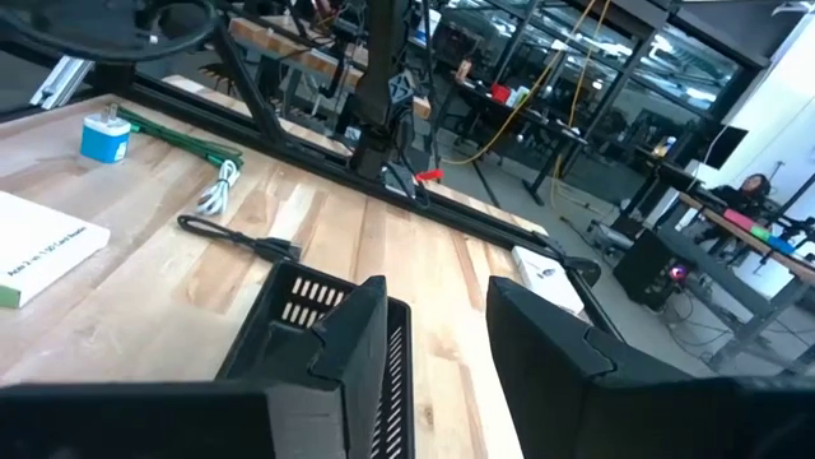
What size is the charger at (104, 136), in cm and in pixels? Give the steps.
Physical span ~ 5.5 cm
Edges: (102, 162), (108, 108)
Span in pixels = sqrt((108 - 102)**2 + (162 - 108)**2) = 54 px
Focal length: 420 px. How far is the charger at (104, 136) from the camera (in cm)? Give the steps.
Depth = focal length * physical span / span in pixels = 420 * 5.5 / 54 = 42.8 cm
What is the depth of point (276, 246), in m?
0.401
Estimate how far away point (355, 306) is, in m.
0.085
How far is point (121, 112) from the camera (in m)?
0.485
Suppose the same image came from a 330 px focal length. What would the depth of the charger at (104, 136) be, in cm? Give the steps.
Depth = focal length * physical span / span in pixels = 330 * 5.5 / 54 = 33.6 cm
